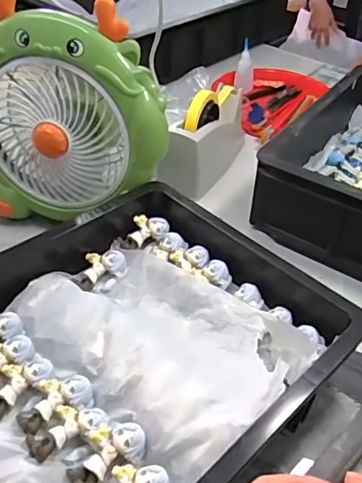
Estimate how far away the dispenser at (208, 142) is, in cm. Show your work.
Endpoints: (234, 87), (175, 189)
Physical size ≈ 18.8 cm
Size in pixels = √((234 − 175)² + (189 − 87)²) = 118 px
Focal length ≈ 490 px
Distance from the camera = focal length × physical size ÷ size in pixels = 490 × 18.8 ÷ 118 = 78.1 cm
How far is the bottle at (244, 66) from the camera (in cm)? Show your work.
Endpoints: (248, 39), (241, 93)
Physical size ≈ 11.1 cm
Size in pixels = √((248 − 241)² + (93 − 39)²) = 54 px
Distance from the camera = focal length × physical size ÷ size in pixels = 490 × 11.1 ÷ 54 = 100.7 cm
